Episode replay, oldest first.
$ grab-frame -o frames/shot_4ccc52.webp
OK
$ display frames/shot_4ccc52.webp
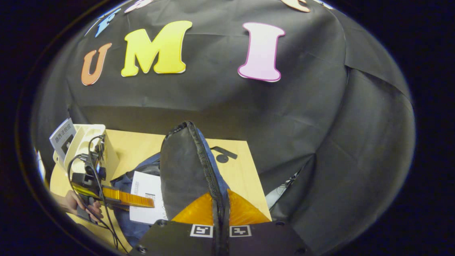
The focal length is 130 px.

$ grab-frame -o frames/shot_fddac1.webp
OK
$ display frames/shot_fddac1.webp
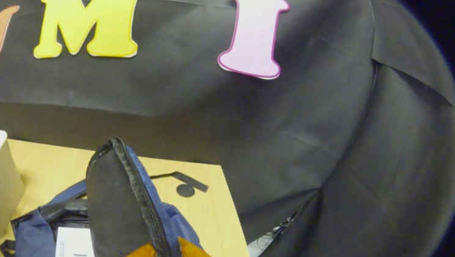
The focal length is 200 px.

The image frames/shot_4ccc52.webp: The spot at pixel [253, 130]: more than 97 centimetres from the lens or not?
No
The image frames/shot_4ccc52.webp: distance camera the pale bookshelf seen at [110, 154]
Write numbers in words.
Thirty-six centimetres
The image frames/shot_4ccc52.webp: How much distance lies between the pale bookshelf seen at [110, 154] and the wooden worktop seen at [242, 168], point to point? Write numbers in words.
Fifty-seven centimetres
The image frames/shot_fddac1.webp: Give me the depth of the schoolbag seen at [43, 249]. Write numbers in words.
Nineteen centimetres
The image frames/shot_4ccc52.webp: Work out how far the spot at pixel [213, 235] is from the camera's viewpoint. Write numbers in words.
Five centimetres
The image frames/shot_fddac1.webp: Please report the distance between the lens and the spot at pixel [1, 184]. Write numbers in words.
Twenty-one centimetres
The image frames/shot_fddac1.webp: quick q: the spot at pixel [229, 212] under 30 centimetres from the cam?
No
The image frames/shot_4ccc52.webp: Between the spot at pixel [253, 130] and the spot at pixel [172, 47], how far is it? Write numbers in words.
Fifty-eight centimetres
